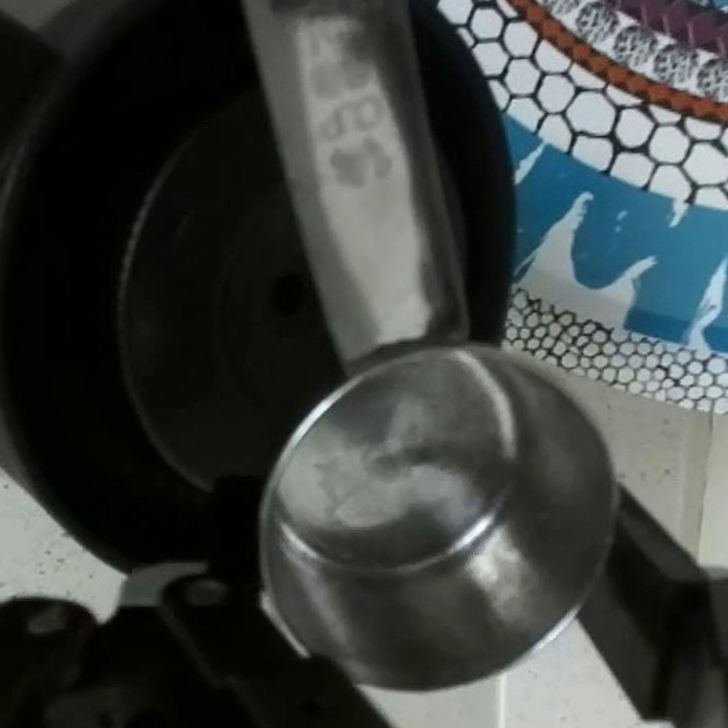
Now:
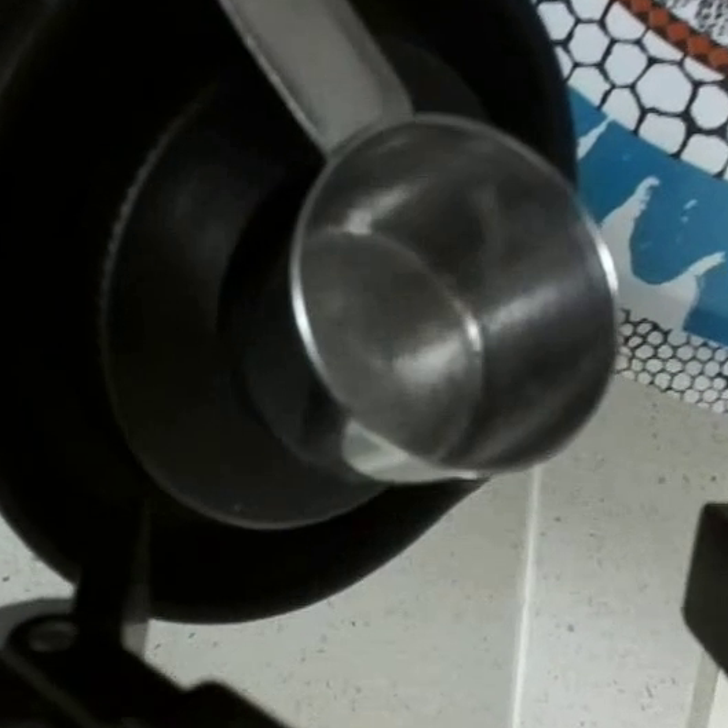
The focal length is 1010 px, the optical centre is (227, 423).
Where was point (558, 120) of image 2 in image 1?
[493, 147]
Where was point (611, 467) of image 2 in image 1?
hidden
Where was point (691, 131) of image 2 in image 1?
[617, 150]
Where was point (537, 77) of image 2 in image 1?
[474, 109]
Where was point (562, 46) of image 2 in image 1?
[497, 80]
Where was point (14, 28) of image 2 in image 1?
[39, 81]
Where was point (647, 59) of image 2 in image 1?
[574, 89]
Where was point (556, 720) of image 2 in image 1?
[539, 717]
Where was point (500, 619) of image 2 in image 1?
hidden
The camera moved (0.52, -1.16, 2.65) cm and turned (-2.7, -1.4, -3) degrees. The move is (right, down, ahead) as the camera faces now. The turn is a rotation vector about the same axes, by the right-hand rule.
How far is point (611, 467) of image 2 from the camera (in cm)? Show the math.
Match in image 1: hidden, so can't triangulate
Depth by eye ≈ 44.3 cm
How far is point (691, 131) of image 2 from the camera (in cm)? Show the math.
Match in image 1: (617, 150)
Lens distortion: small
Without the rotation = (617, 150) rotated by (2.7, 1.4, 3) degrees = (667, 117)
Parallax in x = 667 - 691 = -24 px
Pixels from centre = 667 - 227 = 440 px
Depth = (focal length * move right - pixels from centre * move ahead) / parallax = (1010 * 0.52 - 440 * 2.65) / (-24) = (525.2 - 1166) / (-24) = -640.8 / (-24) = 26.7 cm
